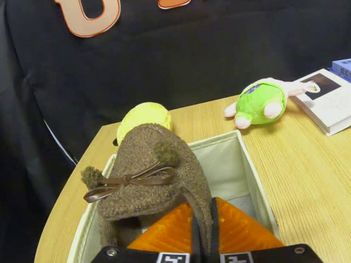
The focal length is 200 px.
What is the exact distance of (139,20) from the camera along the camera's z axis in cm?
60.3

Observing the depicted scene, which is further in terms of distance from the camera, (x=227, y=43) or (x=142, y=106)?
(x=227, y=43)

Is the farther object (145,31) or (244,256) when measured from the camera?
(145,31)

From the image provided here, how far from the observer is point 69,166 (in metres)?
0.98

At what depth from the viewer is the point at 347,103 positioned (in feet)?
1.16

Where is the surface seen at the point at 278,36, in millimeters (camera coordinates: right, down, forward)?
(360, -390, 583)

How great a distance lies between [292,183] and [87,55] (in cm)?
81.7

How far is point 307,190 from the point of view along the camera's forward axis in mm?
289

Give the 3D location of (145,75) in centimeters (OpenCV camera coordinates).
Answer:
(-11.7, -23.6, 73.4)

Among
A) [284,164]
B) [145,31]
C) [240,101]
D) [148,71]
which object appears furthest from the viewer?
[148,71]

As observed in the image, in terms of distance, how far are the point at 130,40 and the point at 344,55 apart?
0.87 meters

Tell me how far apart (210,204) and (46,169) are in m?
0.97

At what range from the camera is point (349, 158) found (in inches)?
11.51

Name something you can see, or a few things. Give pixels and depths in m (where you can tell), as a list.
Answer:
- open white fabric storage box (253,175)
- brown woolly shoe (151,172)
- green plush toy (264,102): 0.410 m

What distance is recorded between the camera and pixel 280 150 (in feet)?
1.30

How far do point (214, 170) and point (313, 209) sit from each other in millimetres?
186

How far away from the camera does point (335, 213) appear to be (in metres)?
0.22

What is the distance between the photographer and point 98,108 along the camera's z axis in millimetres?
845
